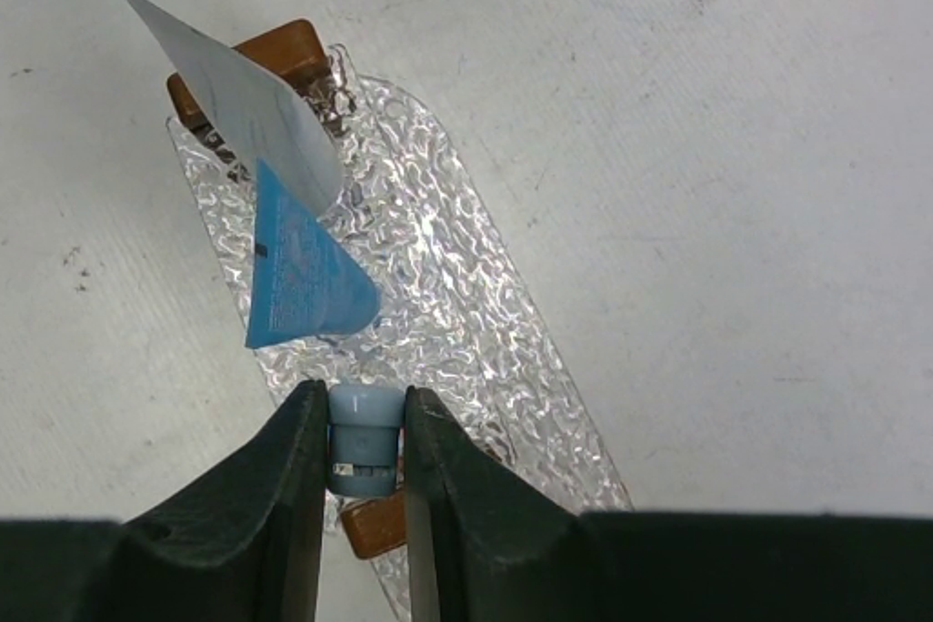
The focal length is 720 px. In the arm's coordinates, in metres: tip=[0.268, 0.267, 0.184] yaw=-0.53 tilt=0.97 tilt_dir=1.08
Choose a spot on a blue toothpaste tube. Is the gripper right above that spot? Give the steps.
Blue toothpaste tube: pixel (311, 290)
Where the gripper would land: (364, 404)
Gap right in the picture ≈ -0.018 m
Gap up in the picture ≈ 0.031 m
Picture right, in the arm's axes = (cos(yaw), sin(yaw)) = (cos(-0.53), sin(-0.53)) = (0.863, -0.506)
Picture up, in the arm's axes = (-sin(yaw), cos(yaw)) = (0.506, 0.863)
Move = gap right × picture right + gap up × picture up = -0.018 × (0.863, -0.506) + 0.031 × (0.506, 0.863) = (0.000, 0.036) m
Target = tip + move = (0.268, 0.267) + (0.000, 0.036) = (0.268, 0.303) m
Distance to move = √(0.000² + 0.036²) = 0.036 m
Lined up (within 0.02 m)? 0.036 ≥ 0.02, so no
